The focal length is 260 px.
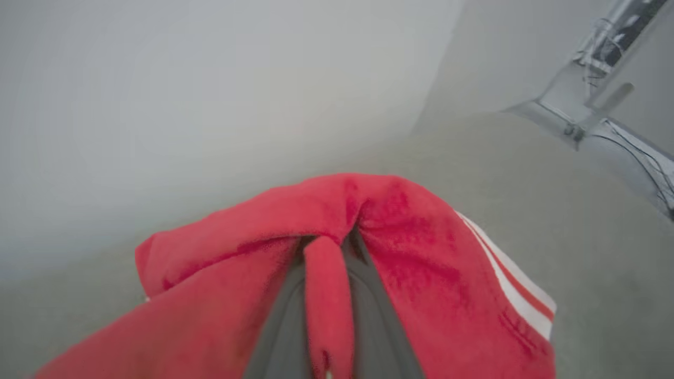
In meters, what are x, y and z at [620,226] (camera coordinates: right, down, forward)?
(0.428, 0.065, 0.368)

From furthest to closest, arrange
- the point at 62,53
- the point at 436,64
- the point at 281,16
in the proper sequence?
1. the point at 436,64
2. the point at 281,16
3. the point at 62,53

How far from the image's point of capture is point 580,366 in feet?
0.784

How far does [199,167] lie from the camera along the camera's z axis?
38.3 centimetres

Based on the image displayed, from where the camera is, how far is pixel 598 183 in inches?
17.17

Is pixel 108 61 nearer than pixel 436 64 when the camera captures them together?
Yes

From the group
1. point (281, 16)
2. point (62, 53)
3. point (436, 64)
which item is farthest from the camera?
point (436, 64)

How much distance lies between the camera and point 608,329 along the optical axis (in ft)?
0.874

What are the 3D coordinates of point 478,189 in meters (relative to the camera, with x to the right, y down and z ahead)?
(0.210, 0.009, 0.379)

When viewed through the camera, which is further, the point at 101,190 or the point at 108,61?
the point at 101,190

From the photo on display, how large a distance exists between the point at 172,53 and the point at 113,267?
23.0 centimetres

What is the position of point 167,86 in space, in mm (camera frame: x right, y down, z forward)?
(-190, -110, 287)

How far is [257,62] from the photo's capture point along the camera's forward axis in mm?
320

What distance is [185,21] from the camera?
0.254 m

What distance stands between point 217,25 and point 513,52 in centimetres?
66.1

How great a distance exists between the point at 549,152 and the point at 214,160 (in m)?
0.596

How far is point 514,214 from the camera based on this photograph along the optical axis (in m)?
0.353

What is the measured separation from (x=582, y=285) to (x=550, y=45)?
0.675 m

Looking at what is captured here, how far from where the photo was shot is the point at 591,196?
40.5cm

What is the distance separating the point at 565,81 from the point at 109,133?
1.236 m

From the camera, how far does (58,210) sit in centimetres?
32.1

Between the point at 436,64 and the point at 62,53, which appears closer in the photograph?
the point at 62,53

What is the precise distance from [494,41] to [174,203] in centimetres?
69.1
